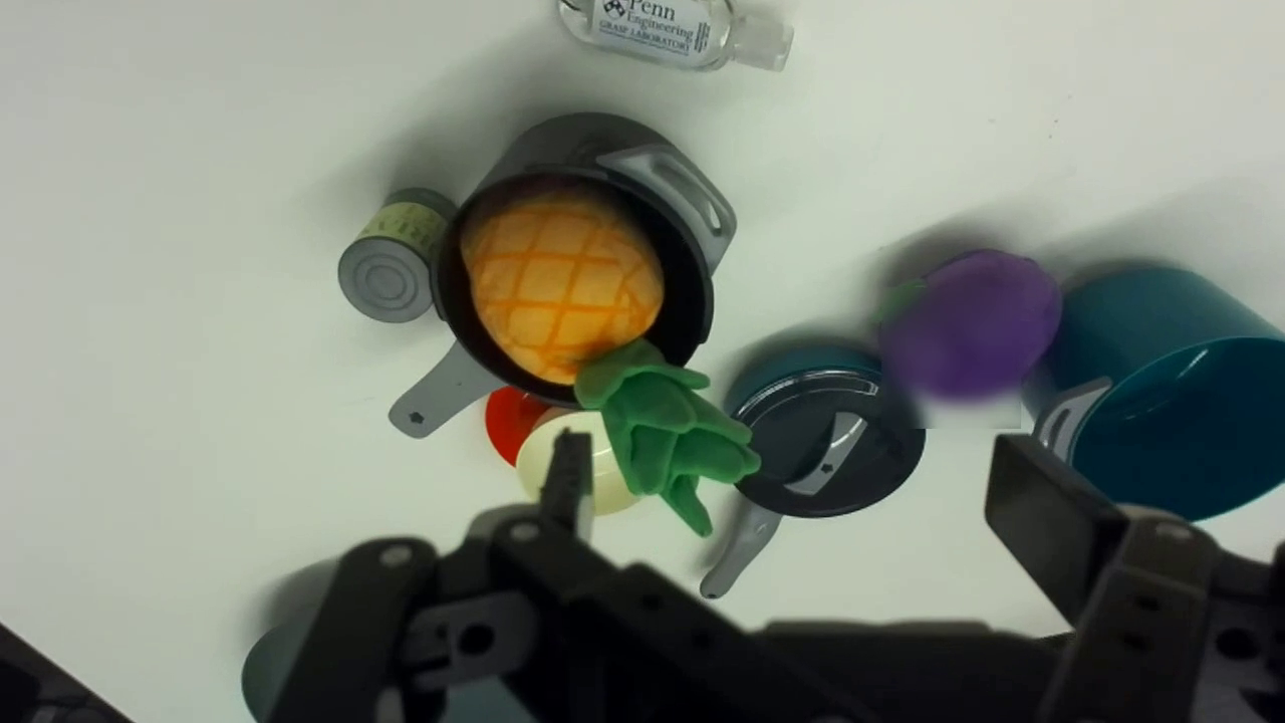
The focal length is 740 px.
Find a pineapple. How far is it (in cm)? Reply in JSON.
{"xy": [563, 285], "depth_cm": 28.4}
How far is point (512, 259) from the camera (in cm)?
28.8
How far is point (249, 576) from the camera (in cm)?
53.7
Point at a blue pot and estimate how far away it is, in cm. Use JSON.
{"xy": [1153, 311], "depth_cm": 34.2}
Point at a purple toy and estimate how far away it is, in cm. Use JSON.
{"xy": [973, 320], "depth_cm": 34.0}
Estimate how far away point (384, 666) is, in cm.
8.7
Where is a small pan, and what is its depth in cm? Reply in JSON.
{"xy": [824, 443], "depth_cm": 40.2}
